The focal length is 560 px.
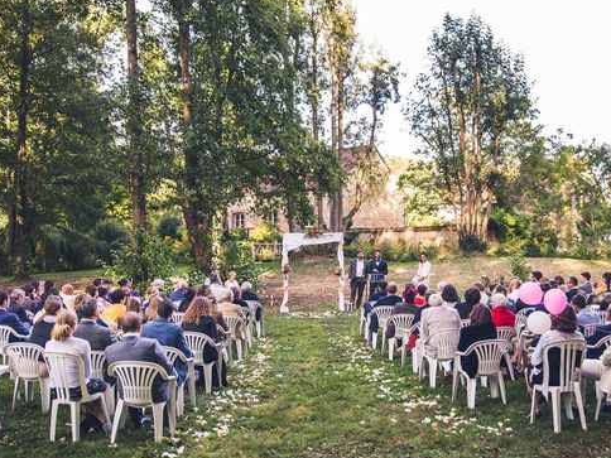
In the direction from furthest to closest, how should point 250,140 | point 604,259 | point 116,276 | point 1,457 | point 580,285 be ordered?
point 604,259
point 250,140
point 116,276
point 580,285
point 1,457

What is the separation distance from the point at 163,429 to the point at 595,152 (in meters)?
31.9

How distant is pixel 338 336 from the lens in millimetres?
13248

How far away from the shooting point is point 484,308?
7.52 metres

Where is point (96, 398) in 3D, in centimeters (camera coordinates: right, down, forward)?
(-236, 191, 632)

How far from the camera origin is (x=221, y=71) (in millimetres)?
21118

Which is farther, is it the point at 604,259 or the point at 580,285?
the point at 604,259

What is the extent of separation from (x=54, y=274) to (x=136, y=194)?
47.4 ft

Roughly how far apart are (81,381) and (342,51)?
102ft

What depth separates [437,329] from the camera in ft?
26.8

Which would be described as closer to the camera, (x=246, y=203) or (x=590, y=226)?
(x=246, y=203)

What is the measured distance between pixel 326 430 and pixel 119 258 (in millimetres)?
11685

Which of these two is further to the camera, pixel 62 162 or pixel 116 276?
pixel 62 162

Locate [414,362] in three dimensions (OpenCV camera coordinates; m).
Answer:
(1.84, 2.26, 9.34)

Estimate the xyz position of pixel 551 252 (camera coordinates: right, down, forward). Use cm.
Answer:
(1282, 126, 2903)

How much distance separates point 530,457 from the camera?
18.1 ft

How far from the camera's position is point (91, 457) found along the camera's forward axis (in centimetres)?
566

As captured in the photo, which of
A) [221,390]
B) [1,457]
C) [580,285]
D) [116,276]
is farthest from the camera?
[116,276]

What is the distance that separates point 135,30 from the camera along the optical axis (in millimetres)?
18346

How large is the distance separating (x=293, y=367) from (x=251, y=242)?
2327 centimetres

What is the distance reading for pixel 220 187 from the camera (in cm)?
1928

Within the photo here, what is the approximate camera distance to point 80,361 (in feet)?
20.1

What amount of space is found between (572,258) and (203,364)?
2488cm
